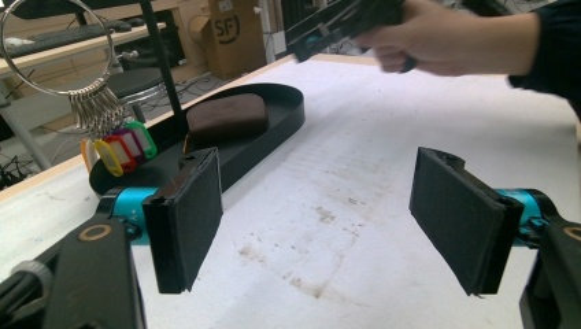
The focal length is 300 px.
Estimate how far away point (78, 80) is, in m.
1.58
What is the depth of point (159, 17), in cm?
244.3
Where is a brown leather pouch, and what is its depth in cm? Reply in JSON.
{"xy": [229, 118], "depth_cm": 38.9}
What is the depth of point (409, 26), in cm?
30.4
